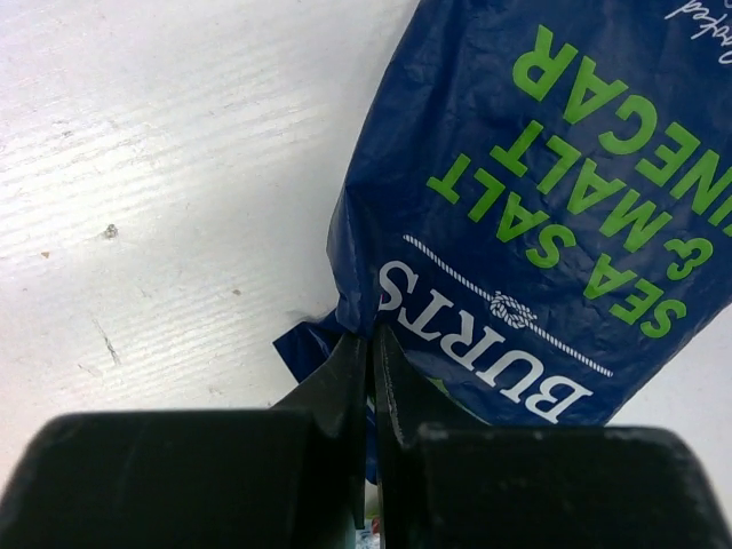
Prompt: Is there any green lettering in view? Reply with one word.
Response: Yes

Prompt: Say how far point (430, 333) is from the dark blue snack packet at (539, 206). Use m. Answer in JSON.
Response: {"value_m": 0.049}

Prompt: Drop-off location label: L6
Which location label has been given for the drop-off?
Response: L6

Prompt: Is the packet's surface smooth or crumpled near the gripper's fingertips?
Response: Crumpled

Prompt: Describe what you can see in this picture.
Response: A dark blue Burts sea salt and malt vinegar packet appears upside down at the right, with green and white lettering. The black fingers of a gripper are closed on its edge at the bottom of the view. Behind it is a pale, whitish surface with a few small dark specks and marks.

